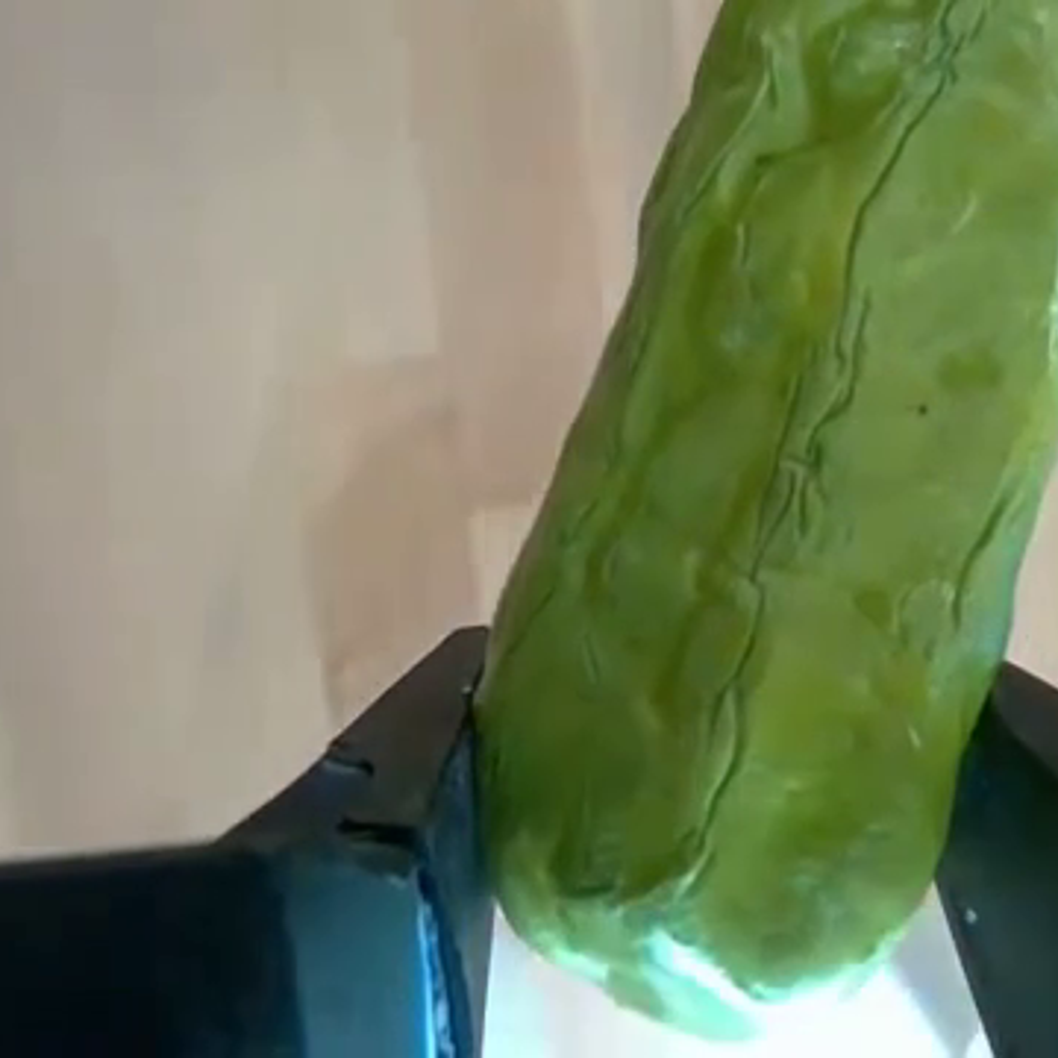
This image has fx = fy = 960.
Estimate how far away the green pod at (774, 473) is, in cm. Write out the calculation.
Real size: about 4.2 cm
Edge pixels: (579, 412), (1025, 552)
Size in pixels = sqrt((1025 - 579)^2 + (552 - 412)^2) = 467 px
Distance from the camera = focal length * real size / size in pixels = 960 * 4.2 / 467 = 8.6 cm
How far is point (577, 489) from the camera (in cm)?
8.8
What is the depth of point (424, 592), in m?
0.284
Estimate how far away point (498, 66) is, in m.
0.282
